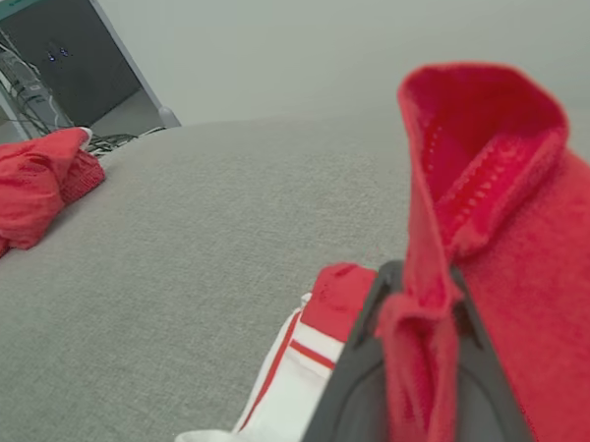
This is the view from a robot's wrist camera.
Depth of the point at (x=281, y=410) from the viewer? around 7.9 in
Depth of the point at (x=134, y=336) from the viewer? around 11.9 in
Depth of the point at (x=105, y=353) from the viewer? around 12.0 in
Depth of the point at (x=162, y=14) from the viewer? around 38.7 in
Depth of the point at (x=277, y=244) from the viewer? around 12.5 in
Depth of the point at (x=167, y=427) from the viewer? around 9.4 in
